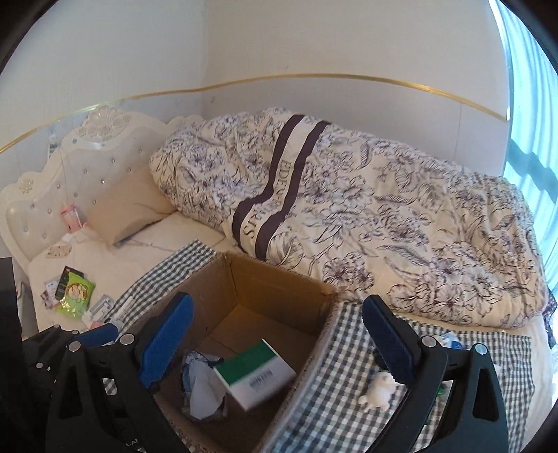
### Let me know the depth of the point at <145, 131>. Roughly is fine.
Roughly 40in.

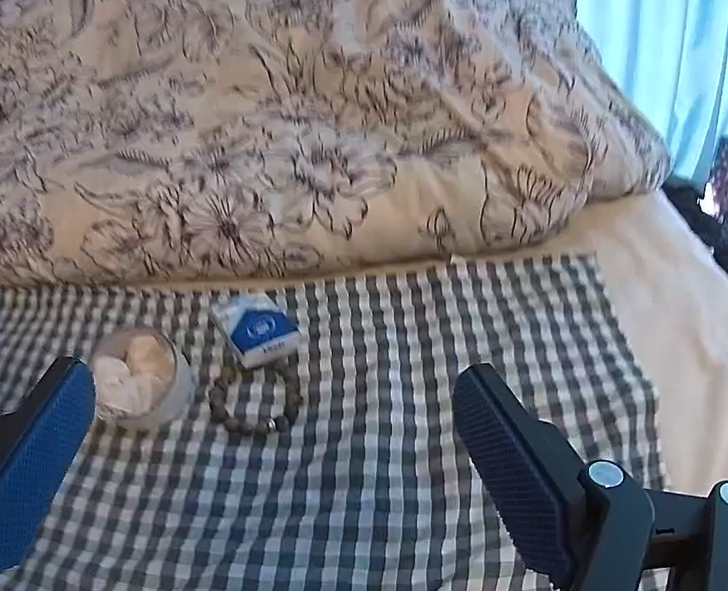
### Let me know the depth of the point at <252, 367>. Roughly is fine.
Roughly 16in.

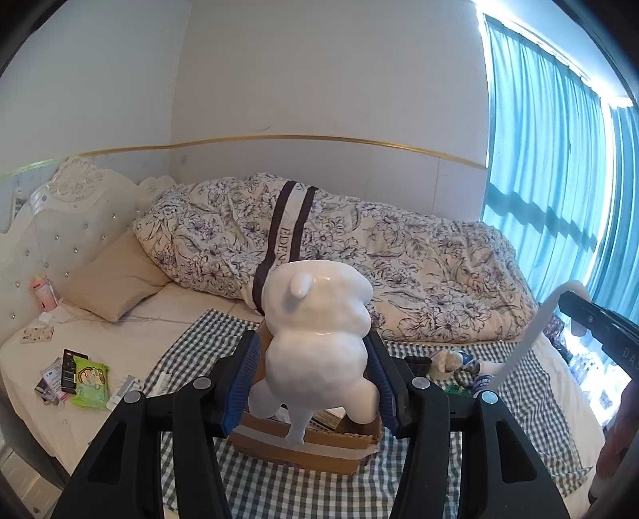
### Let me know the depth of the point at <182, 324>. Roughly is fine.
Roughly 26in.

